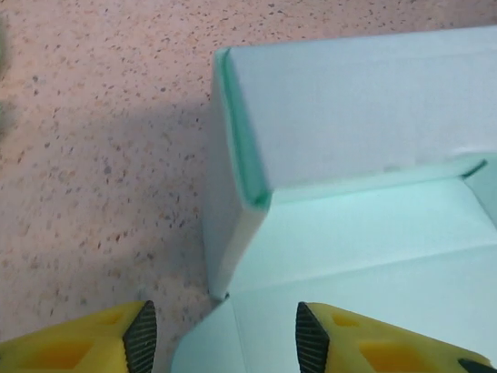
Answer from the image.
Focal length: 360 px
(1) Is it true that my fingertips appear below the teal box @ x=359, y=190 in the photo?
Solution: yes
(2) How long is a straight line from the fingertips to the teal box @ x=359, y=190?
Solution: 12.2 centimeters
